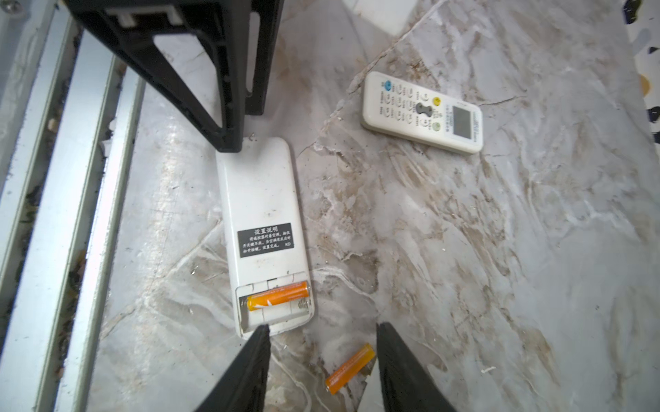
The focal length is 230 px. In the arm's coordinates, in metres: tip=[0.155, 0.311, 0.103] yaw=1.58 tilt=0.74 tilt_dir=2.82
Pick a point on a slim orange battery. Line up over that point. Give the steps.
Slim orange battery: at (350, 369)
Going straight down, the gripper lands at: (292, 305)
Offset right in the image: about 0.046 m
Offset up in the image: about -0.045 m
Image right, in the arm's axes = (cos(yaw), sin(yaw)) = (cos(1.58), sin(1.58)) = (-0.009, 1.000)
Image up, in the arm's axes = (-sin(yaw), cos(yaw)) = (-1.000, -0.009)
Move = offset right * image right + offset up * image up = 0.046 * (-0.009, 1.000) + (-0.045) * (-1.000, -0.009) = (0.045, 0.046) m
Goal = tip + move = (0.155, 0.311) + (0.045, 0.046) = (0.200, 0.357) m
Length of the move = sqrt(0.045^2 + 0.046^2) = 0.064 m
Lined up already (within 0.02 m)? 0.064 >= 0.02, so no
